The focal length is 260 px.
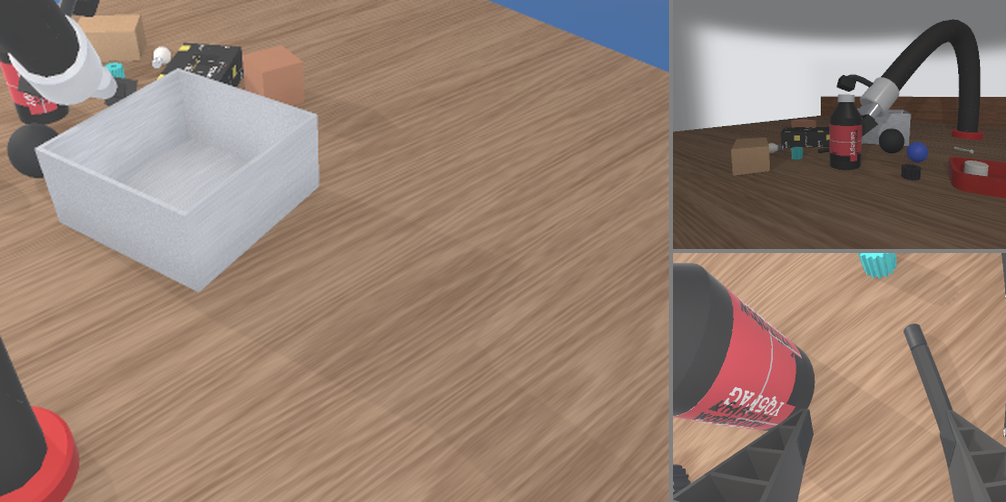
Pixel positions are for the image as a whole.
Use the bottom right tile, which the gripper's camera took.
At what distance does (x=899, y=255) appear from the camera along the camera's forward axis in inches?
6.38

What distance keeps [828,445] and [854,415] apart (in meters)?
0.023

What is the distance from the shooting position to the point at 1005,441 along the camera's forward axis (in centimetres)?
11.8

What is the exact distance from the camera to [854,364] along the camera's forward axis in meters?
0.153

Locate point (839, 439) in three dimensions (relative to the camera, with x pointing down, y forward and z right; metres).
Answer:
(0.034, 0.146, 0.000)

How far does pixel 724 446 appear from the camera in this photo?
0.168 metres

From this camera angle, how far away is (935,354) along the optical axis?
0.140 m

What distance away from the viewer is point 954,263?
149 mm

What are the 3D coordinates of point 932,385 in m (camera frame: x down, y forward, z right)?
(0.005, 0.128, 0.046)

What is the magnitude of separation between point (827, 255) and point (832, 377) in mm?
92

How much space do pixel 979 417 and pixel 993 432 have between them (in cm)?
1.2

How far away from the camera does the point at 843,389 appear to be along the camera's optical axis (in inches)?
5.97

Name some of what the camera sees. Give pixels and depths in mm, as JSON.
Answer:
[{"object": "gear", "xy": [879, 257], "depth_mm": 144}, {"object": "bottle", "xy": [690, 344], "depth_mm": 71}]

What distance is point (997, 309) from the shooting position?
134 mm
